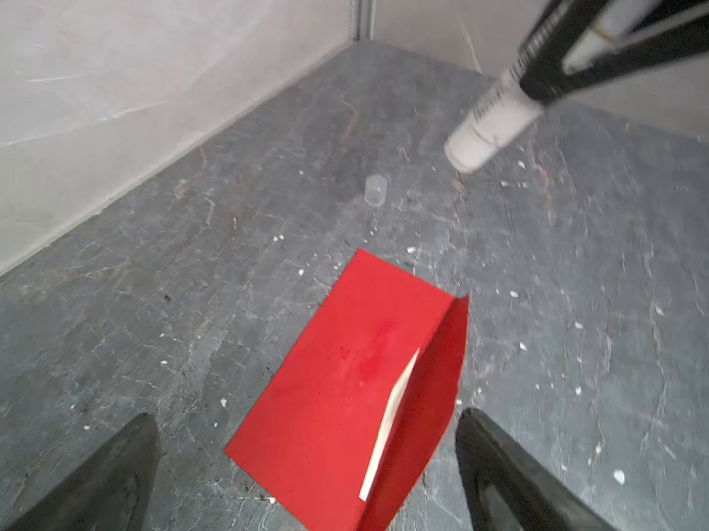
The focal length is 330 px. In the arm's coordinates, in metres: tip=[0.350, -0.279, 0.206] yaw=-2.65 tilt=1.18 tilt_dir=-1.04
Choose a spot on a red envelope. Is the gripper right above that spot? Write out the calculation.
Red envelope: at (337, 439)
Spot straight below the gripper: (329, 505)
Offset right in the image ≈ 0.008 m
Offset up in the image ≈ 0.039 m
Image right, in the arm's axes = (cos(yaw), sin(yaw)) = (cos(-2.65), sin(-2.65)) = (-0.882, -0.472)
Image up, in the arm's axes = (-sin(yaw), cos(yaw)) = (0.472, -0.882)
Move = offset right × image right + offset up × image up = 0.008 × (-0.882, -0.472) + 0.039 × (0.472, -0.882) = (0.011, -0.038) m
Goal = tip + move = (0.350, -0.279) + (0.011, -0.038) = (0.361, -0.317) m
Length of the move = √(0.011² + (-0.038)²) = 0.040 m
Lined up (within 0.02 m)? 0.040 ≥ 0.02, so no
